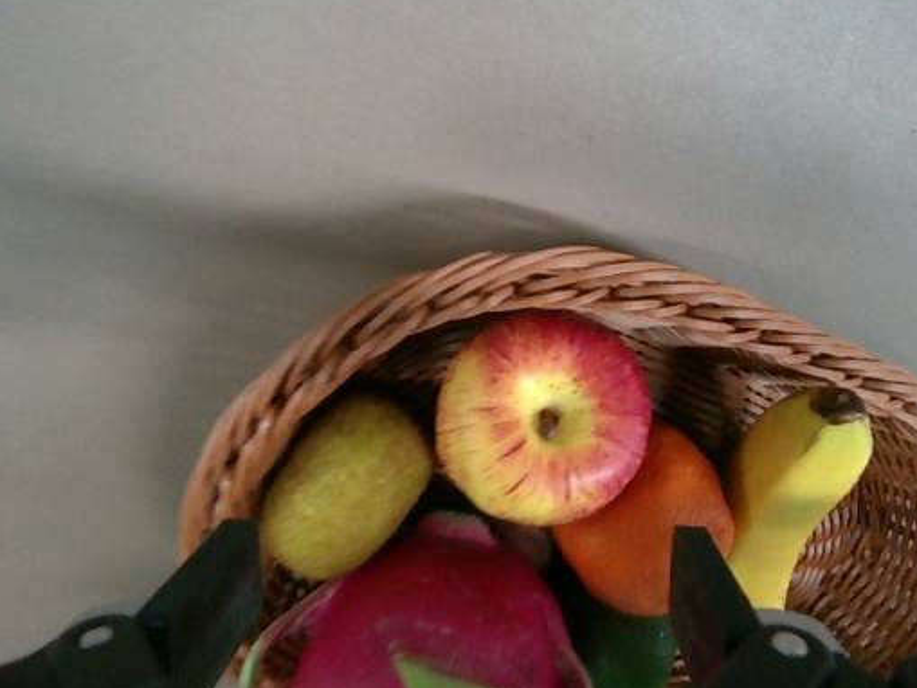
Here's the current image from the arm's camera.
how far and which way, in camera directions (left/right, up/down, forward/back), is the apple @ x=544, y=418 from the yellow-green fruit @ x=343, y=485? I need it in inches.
2.5 inches right; 0.9 inches up; 0.4 inches back
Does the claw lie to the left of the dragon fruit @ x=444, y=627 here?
No
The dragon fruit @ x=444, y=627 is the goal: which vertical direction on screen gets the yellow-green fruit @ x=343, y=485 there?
Down
